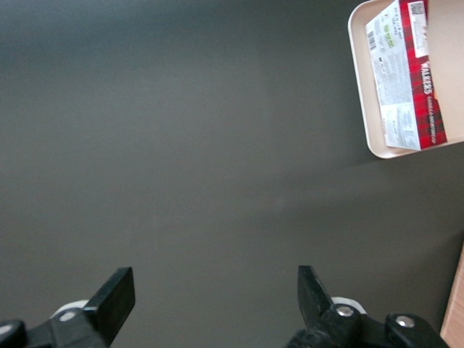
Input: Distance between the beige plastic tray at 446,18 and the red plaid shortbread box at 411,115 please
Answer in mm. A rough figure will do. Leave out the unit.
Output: 208
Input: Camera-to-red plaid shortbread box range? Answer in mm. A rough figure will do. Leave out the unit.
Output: 412
